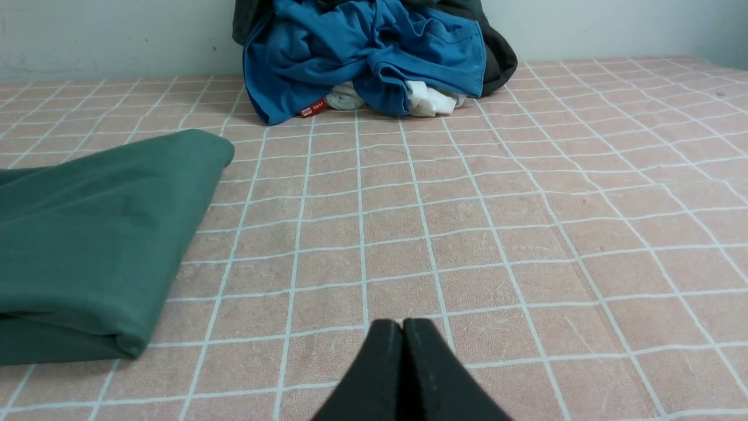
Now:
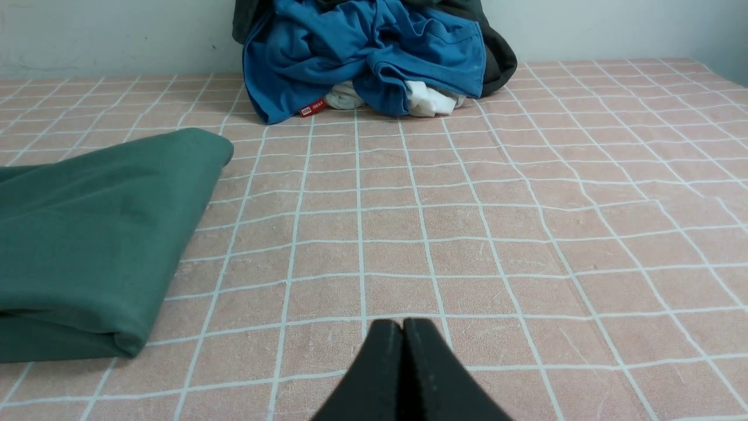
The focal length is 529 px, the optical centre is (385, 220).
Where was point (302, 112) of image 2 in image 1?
[303, 113]
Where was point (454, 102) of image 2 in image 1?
[455, 101]
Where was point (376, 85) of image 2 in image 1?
[376, 85]
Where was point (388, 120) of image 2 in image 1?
[389, 120]
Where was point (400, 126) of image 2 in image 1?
[400, 125]
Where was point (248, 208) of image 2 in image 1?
[250, 213]
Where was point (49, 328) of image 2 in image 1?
[52, 330]
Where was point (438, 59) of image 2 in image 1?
[438, 59]
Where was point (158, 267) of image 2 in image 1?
[159, 268]
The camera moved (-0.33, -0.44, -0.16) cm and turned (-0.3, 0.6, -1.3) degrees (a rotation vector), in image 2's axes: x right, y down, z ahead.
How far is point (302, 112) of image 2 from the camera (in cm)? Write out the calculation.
Same point in image 1: (303, 113)
Lens distortion: small
With the camera's turn undone = (303, 113) rotated by (0.3, -0.6, 1.3) degrees = (300, 108)
Shift in y = 108 - 112 = -4 px, too small to triangulate
Depth ≈ 60.0 cm
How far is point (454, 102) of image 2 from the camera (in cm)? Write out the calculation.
Same point in image 1: (455, 101)
Lens distortion: small
With the camera's turn undone = (455, 101) rotated by (0.3, -0.6, 1.3) degrees = (452, 100)
Shift in x = 452 - 454 = -2 px, too small to triangulate
Depth ≈ 59.8 cm
